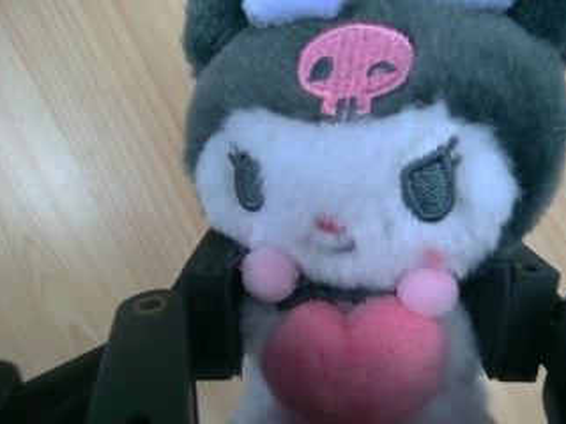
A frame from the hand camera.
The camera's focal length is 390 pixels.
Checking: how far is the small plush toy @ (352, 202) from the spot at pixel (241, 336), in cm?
3.8 centimetres
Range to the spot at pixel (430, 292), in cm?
6.9 centimetres
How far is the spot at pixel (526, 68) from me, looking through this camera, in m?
0.061 metres
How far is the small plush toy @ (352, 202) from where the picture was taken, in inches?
2.7 inches
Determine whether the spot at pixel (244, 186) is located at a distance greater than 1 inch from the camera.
yes
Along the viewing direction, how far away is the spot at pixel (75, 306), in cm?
28.9 centimetres
